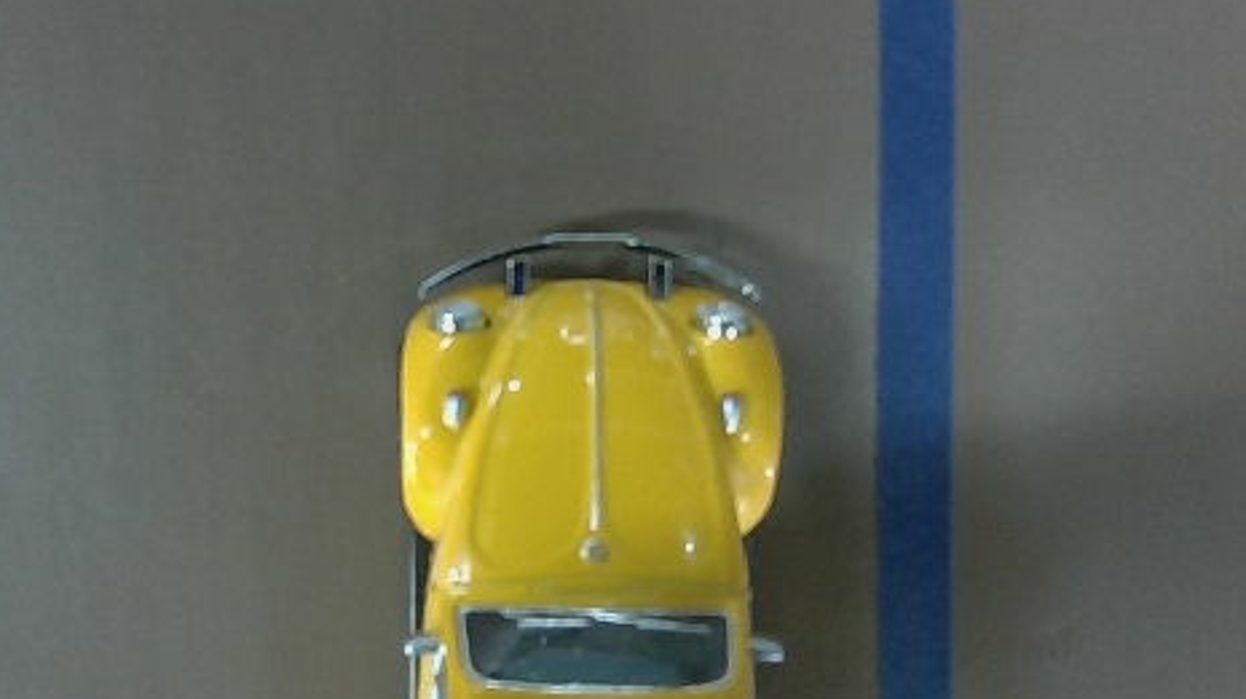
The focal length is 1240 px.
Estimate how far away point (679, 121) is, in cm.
16.9
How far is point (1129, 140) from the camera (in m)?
0.169
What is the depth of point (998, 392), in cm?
17.4
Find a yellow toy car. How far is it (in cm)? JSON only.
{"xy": [590, 638], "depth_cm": 13.7}
